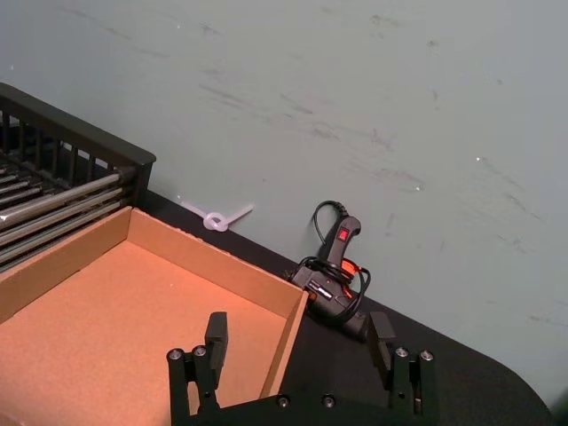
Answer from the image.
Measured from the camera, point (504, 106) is 0.32 meters away.
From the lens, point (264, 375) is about 0.28 meters away.
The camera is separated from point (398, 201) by 0.38 meters.
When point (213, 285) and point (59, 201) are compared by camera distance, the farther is point (213, 285).
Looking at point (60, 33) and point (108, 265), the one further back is point (60, 33).
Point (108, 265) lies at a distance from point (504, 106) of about 0.40 meters.
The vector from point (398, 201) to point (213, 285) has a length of 0.22 meters.
